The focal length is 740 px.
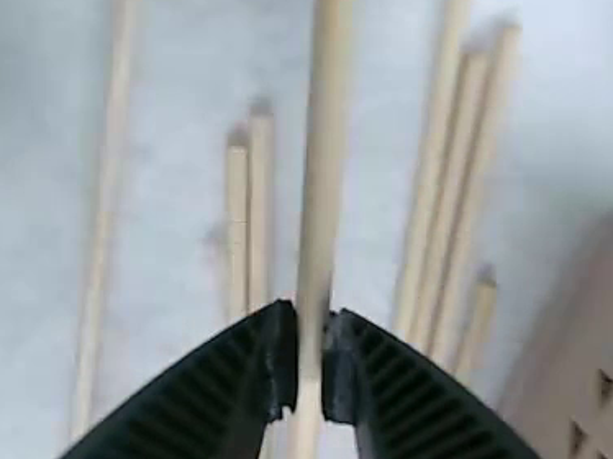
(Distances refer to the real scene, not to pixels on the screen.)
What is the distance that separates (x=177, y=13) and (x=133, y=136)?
33 mm

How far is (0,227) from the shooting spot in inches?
7.67

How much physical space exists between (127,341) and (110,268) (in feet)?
0.072

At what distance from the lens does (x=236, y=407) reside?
10.9 centimetres

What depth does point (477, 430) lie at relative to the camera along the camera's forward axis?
10.2 cm

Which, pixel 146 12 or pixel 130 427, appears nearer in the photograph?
pixel 130 427

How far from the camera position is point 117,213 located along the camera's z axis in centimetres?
19.8

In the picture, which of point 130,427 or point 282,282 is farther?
point 282,282

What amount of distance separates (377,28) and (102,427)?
0.426 feet

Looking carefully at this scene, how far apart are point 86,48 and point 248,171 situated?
50 millimetres

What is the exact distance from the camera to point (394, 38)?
0.195 m

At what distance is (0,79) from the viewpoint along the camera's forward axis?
18.4 cm

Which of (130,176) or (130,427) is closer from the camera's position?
(130,427)

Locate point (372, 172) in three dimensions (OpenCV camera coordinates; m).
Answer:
(0.018, -0.016, 0.205)

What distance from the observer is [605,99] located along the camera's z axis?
0.686ft

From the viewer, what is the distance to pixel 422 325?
219 mm

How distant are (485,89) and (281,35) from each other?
58 millimetres

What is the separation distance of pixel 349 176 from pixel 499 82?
1.90 inches

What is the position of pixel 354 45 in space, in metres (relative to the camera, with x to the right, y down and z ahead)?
(0.013, -0.048, 0.194)

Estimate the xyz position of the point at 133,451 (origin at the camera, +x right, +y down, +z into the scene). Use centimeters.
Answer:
(-2.2, 2.9, 9.8)

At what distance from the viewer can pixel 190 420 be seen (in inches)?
4.12
